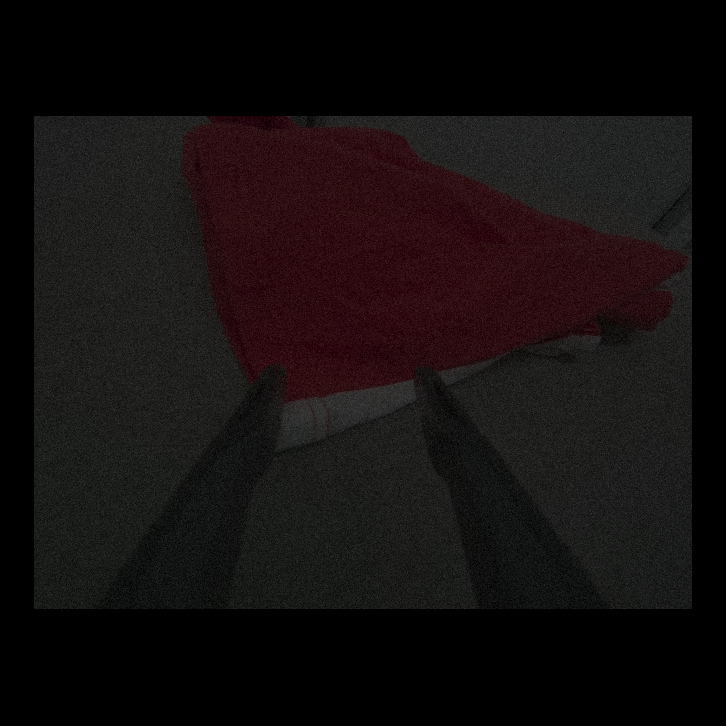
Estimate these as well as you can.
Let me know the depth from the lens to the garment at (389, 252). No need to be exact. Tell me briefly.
Maybe 151 millimeters.
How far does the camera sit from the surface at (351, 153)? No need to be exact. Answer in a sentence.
The depth is 158 millimeters.
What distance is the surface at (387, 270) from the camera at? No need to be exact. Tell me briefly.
Somewhere near 149 millimeters.
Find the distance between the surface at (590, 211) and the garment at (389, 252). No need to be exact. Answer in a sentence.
My estimate is 418 millimeters.
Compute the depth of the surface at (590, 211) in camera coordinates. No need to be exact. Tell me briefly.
Somewhere near 422 millimeters.
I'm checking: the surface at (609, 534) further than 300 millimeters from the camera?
Nope.
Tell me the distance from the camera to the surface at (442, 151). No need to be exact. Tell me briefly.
671 millimeters or so.
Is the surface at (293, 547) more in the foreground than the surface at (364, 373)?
Yep.
